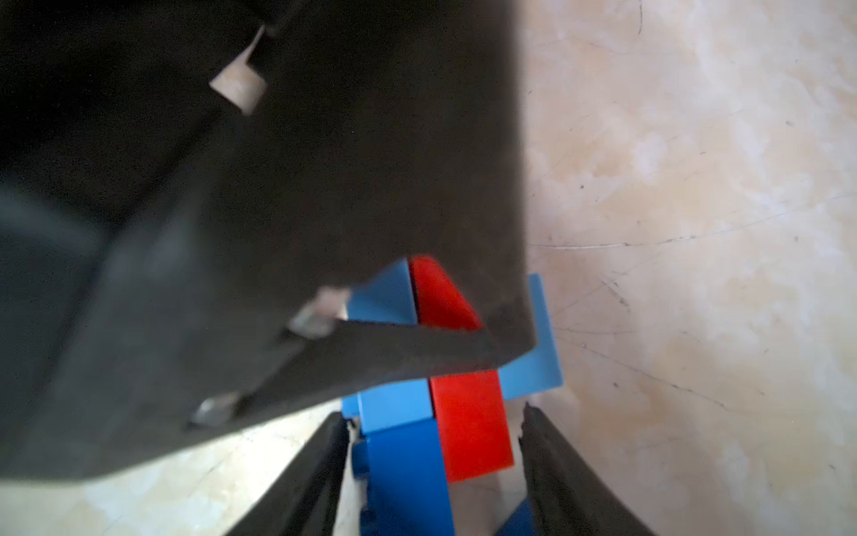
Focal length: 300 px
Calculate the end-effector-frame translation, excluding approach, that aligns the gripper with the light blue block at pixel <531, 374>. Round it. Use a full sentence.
Aiming the tool tip at the light blue block at pixel <531, 374> without moving forward requires 1 in to the right and 1 in up.
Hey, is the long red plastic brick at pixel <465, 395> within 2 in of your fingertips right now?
yes
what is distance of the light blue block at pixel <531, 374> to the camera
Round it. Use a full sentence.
The camera's distance to the light blue block at pixel <531, 374> comes out to 3 in.
